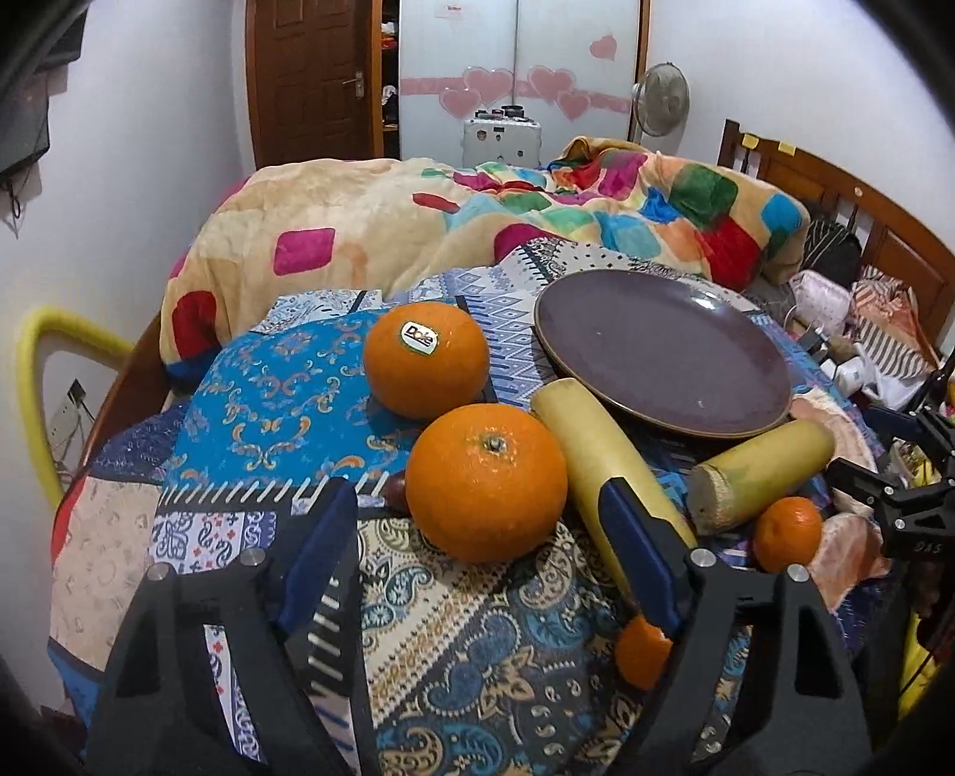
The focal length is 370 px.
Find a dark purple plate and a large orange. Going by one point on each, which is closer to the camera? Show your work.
Dark purple plate: pixel (661, 348), depth ≈ 23.8 cm
Large orange: pixel (425, 357), depth ≈ 16.7 cm
Compare the depths: 16.7 < 23.8
Answer: large orange
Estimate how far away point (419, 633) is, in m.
0.113
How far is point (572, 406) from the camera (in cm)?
16.3
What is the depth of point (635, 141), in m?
1.574
